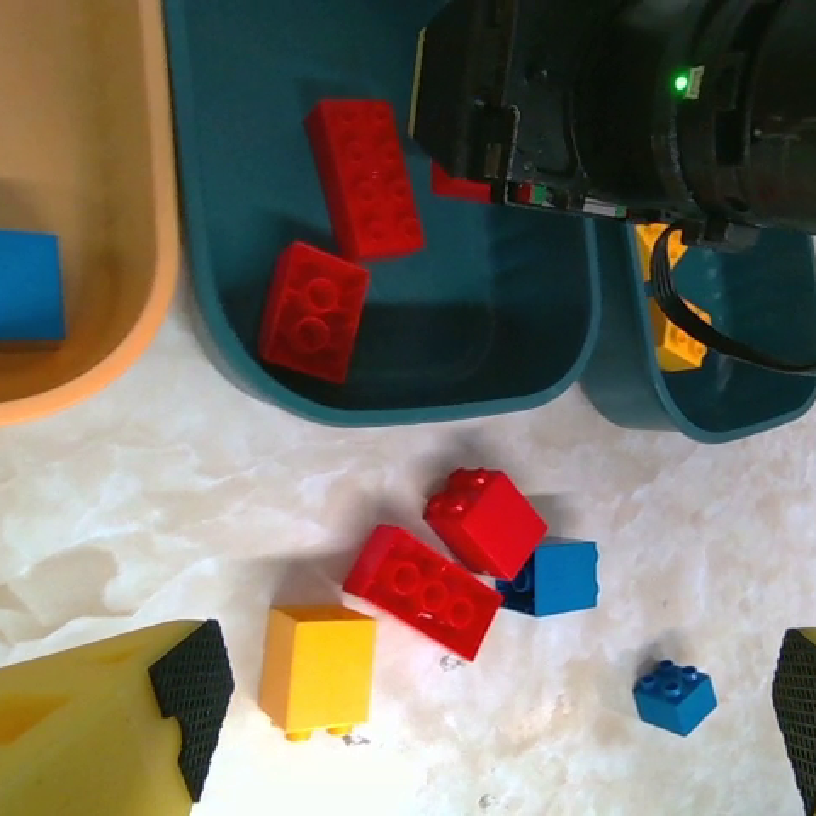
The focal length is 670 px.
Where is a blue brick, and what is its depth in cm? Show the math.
Location: (11, 267)
Endpoints: (14, 232), (14, 340)
Size in pixels = 340 - 232 = 108 px
Physical size ≈ 3.2 cm
Distance = focal length * physical size / size in pixels = 670 * 3.2 / 108 = 19.9 cm
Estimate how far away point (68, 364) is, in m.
0.191
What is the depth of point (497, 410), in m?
0.253
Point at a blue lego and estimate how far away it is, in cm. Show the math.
Location: (675, 697)
Endpoints: (637, 681), (709, 711)
Size in pixels = sqrt((709 - 637)^2 + (711 - 681)^2) = 78 px
Physical size ≈ 4.1 cm
Distance = focal length * physical size / size in pixels = 670 * 4.1 / 78 = 35.2 cm
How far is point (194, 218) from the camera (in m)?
0.191
